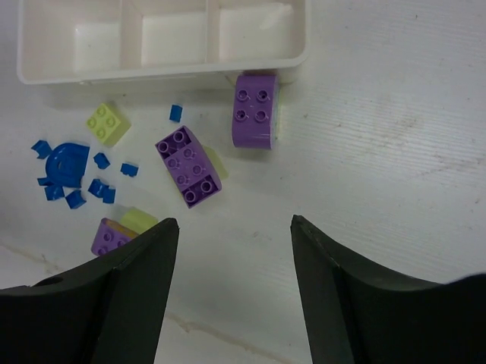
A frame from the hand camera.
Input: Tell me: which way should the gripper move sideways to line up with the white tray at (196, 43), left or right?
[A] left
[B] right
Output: [A]
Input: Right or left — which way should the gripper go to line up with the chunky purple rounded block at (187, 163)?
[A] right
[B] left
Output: [B]
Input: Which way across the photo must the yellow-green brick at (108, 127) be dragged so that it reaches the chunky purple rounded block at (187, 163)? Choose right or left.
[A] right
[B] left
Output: [A]
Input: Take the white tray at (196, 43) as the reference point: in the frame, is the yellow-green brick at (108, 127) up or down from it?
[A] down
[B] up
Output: [A]
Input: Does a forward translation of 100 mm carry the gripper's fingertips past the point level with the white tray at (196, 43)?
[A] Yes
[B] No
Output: [B]
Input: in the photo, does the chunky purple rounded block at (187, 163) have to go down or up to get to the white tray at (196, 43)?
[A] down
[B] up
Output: [B]
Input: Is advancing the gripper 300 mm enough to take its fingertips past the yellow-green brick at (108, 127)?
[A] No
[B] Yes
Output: [B]
